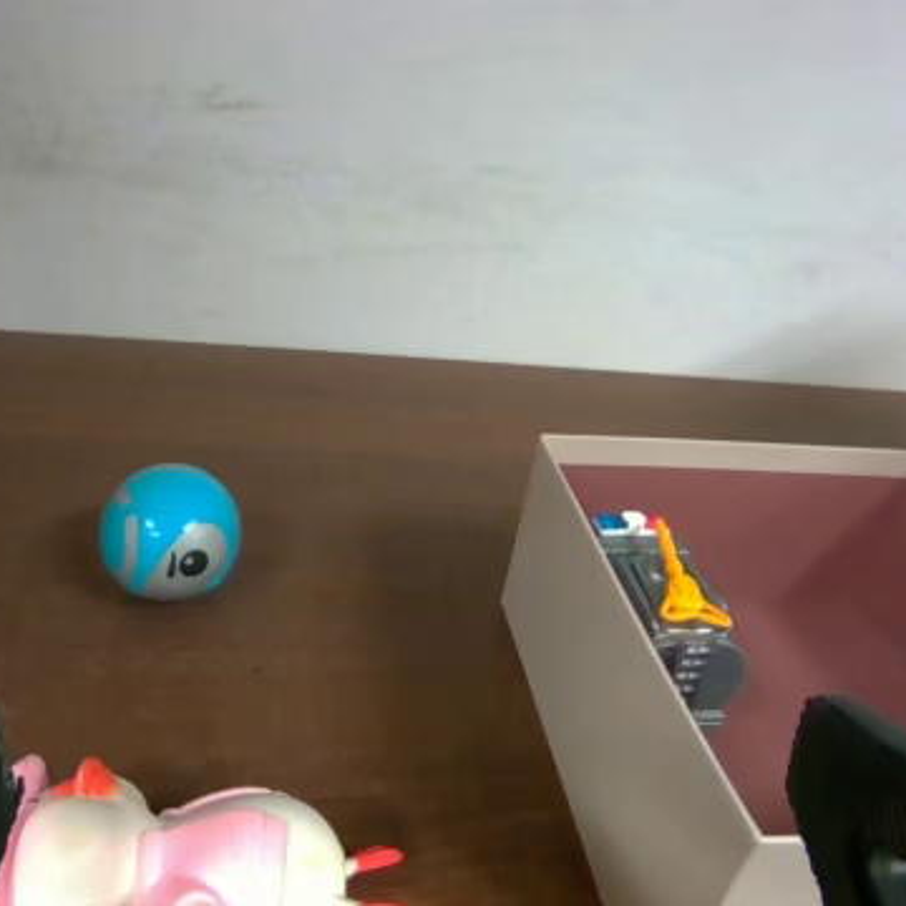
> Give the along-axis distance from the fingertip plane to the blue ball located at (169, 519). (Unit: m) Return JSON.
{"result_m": 0.216}
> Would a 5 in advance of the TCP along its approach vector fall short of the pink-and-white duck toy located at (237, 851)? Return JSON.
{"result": false}
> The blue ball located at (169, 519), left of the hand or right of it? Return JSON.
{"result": "left"}
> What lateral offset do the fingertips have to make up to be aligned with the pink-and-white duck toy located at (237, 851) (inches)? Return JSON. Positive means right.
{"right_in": -1.7}
